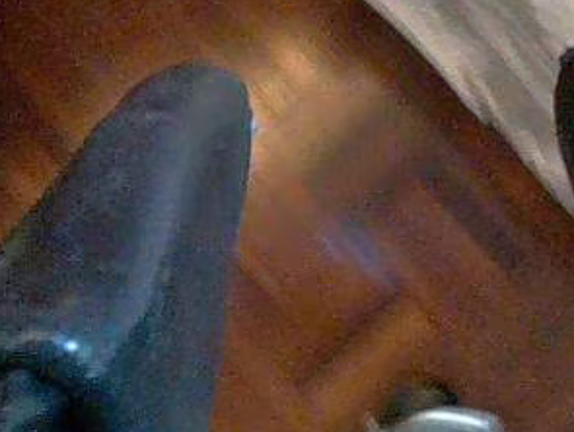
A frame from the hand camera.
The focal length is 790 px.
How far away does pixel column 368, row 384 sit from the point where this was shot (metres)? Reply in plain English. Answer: Looking through the camera, pixel column 368, row 384 is about 0.648m away.
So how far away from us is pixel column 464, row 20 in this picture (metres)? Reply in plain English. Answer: Relative to the camera, pixel column 464, row 20 sits at a depth of 0.387m.
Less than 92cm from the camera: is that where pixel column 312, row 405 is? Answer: Yes
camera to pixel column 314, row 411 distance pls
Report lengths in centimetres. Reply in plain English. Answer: Pixel column 314, row 411 sits 65.4cm from the camera.
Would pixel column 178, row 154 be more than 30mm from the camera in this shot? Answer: Yes
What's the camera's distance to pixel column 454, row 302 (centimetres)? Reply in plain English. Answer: The distance from the camera to pixel column 454, row 302 is 64.0cm.
